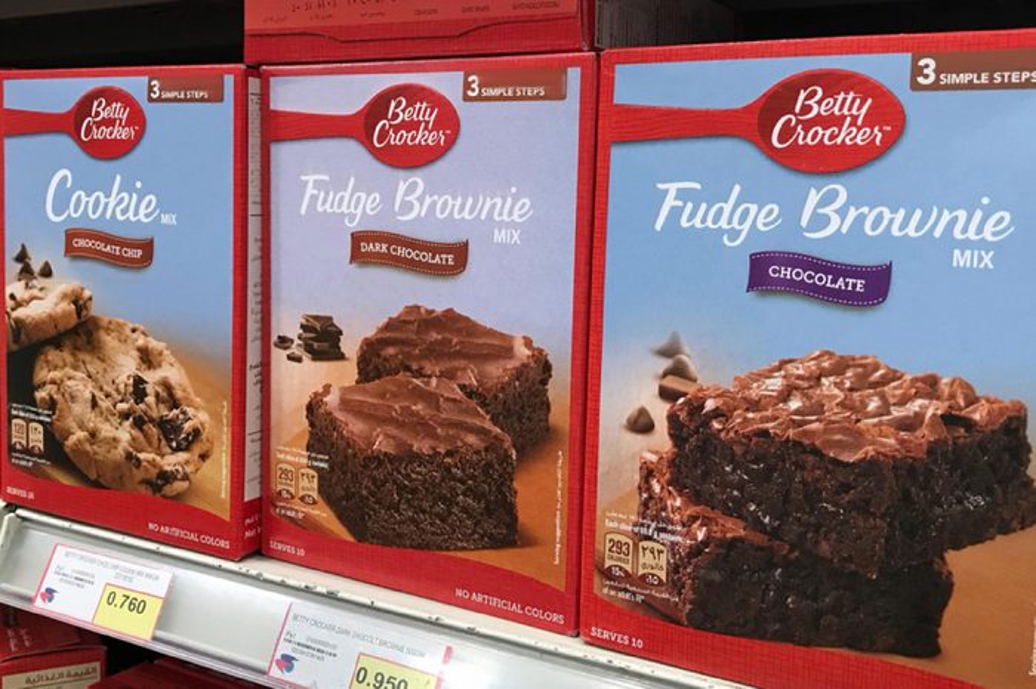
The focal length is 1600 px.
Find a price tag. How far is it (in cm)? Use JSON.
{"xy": [102, 592], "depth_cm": 66.6}
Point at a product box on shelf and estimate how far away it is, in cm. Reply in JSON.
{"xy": [432, 324], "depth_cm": 59.5}
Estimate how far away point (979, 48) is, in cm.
49.3
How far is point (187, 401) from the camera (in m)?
0.653
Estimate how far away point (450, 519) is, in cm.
60.3
